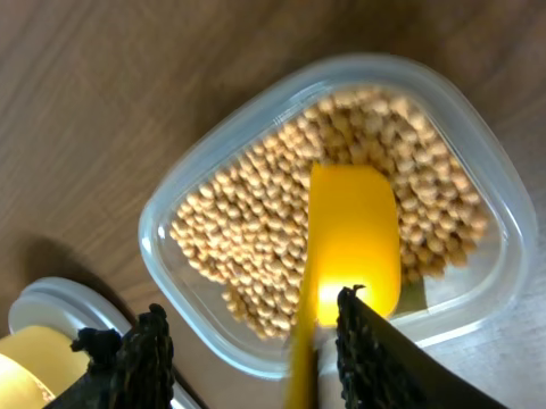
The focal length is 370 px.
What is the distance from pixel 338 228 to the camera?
14.2 cm

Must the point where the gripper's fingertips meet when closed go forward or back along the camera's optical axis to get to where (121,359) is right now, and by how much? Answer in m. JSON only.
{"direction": "back", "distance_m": 0.025}

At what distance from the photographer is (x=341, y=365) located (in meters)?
0.075

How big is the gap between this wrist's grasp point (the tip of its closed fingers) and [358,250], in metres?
0.063

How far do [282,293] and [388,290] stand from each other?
6.5cm

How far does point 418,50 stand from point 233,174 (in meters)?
0.103

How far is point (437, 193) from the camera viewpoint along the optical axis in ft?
0.515

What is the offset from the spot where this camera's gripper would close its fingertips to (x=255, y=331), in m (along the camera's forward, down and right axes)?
(0.109, 0.035, -0.001)

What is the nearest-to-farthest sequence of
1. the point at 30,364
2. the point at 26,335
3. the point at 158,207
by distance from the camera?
the point at 158,207, the point at 30,364, the point at 26,335

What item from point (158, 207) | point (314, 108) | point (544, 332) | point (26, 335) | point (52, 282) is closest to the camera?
point (314, 108)

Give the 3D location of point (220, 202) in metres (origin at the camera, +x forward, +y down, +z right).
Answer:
(0.181, -0.001, -0.026)

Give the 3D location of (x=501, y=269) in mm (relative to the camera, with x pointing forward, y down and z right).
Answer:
(137, 23, 80)

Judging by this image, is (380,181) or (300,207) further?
(300,207)

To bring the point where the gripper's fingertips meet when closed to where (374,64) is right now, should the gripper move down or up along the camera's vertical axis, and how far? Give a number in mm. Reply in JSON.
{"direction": "up", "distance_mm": 79}

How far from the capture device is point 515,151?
182mm

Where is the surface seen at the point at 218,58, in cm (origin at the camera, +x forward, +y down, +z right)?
(20.7, -8.3, -3.1)

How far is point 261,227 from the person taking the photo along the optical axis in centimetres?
18.3

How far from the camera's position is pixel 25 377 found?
340mm

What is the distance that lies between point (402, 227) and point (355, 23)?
9.9 centimetres

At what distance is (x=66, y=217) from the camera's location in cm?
30.6

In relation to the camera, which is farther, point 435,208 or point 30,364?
point 30,364

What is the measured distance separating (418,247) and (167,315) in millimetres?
225

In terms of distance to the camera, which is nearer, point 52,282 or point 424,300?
point 424,300

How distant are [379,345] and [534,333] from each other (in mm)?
198

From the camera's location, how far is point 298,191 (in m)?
0.176

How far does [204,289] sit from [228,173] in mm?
69

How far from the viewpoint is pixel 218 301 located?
204 mm
